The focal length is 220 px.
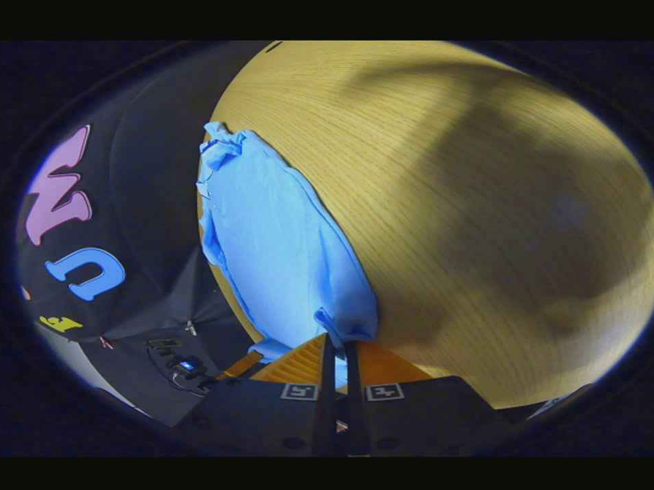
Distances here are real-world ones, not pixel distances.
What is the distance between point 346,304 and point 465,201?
10.0 cm

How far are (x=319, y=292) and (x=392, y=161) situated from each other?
0.391 feet

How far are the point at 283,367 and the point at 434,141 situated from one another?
5.58 inches

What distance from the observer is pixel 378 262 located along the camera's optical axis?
12.3cm

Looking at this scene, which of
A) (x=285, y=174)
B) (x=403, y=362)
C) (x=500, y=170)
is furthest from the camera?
(x=285, y=174)

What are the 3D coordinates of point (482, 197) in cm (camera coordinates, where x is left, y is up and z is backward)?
(-6.3, 2.3, -7.0)

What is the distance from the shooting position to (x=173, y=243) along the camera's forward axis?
706 mm

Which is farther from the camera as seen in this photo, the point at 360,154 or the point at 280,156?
the point at 280,156

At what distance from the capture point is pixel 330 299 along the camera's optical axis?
0.496ft

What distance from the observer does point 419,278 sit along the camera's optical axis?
4.09 inches

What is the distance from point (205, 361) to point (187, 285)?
0.444m

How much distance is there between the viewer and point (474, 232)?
0.250 ft

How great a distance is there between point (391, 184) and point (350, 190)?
1.13 inches

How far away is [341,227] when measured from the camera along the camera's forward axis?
0.450ft

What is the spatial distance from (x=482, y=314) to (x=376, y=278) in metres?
0.067

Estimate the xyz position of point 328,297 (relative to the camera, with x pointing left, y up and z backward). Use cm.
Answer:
(-0.1, -4.4, -15.6)

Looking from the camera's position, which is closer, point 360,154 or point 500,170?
point 500,170

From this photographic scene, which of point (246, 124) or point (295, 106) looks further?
point (246, 124)

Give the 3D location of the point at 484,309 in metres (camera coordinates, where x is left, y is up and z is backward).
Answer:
(-0.074, -0.035, -0.078)

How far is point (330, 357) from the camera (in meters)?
0.106

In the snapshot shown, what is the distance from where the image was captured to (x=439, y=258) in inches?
3.65

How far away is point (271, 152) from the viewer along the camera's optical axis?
0.170 meters

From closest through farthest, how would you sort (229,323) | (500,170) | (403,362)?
(500,170), (403,362), (229,323)
